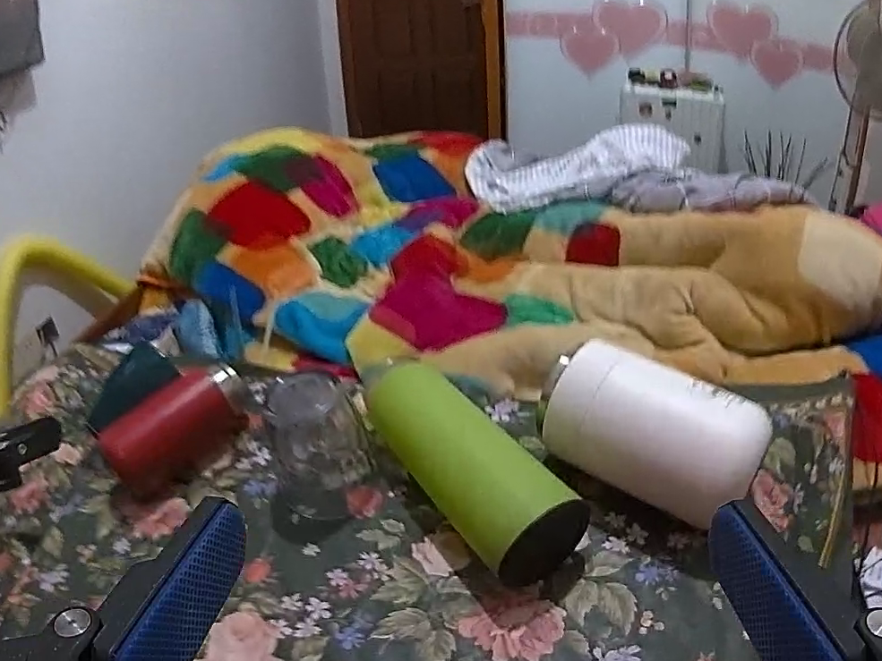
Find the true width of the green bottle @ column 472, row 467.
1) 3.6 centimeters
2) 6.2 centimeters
2

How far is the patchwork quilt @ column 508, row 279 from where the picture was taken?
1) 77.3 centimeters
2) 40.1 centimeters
1

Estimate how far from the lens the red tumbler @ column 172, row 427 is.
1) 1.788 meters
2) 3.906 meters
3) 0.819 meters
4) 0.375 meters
4

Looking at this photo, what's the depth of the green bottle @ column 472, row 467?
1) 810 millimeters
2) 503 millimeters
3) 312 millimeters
3

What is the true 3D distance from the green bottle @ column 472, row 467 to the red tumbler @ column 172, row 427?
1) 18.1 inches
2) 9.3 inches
2

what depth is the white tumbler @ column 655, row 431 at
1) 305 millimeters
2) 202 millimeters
1

